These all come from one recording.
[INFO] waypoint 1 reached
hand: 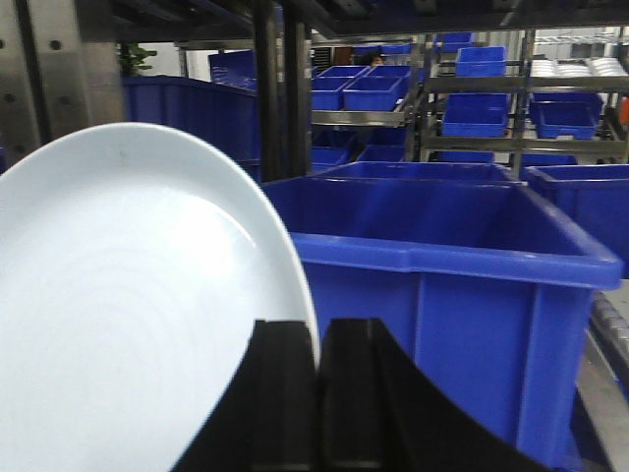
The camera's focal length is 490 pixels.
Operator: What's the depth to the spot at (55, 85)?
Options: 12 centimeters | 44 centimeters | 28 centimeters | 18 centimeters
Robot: 44 centimeters
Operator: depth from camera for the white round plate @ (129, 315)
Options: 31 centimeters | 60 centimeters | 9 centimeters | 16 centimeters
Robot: 16 centimeters
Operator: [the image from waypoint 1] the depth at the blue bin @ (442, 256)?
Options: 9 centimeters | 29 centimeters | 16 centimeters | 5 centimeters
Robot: 29 centimeters
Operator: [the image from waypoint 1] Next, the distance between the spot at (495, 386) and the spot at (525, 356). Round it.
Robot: 3 centimeters
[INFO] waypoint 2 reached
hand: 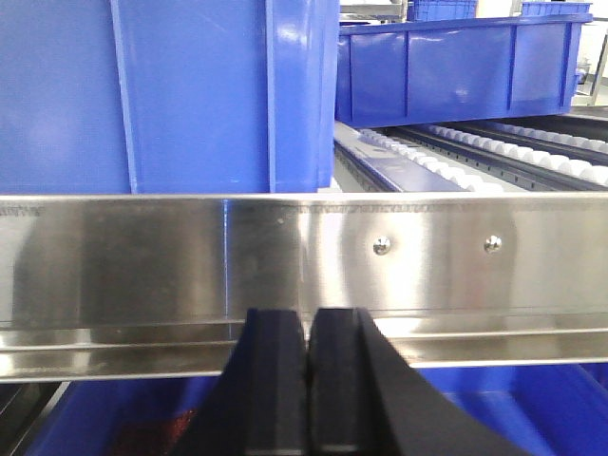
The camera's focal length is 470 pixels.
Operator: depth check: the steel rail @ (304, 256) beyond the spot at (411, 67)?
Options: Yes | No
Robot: No
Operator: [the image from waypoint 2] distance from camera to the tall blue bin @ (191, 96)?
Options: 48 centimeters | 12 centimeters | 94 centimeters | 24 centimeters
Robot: 24 centimeters
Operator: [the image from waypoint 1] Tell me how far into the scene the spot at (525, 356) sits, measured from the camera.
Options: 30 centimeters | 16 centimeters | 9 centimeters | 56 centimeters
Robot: 30 centimeters
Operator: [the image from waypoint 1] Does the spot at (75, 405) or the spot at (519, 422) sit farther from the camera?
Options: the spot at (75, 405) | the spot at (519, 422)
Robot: the spot at (519, 422)
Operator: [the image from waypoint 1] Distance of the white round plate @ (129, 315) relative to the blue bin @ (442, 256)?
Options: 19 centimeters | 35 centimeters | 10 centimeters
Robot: 19 centimeters
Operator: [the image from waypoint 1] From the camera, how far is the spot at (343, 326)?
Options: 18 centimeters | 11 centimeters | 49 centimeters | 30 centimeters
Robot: 11 centimeters
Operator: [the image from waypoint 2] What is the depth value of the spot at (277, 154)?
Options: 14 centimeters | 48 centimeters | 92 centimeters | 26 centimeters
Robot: 26 centimeters
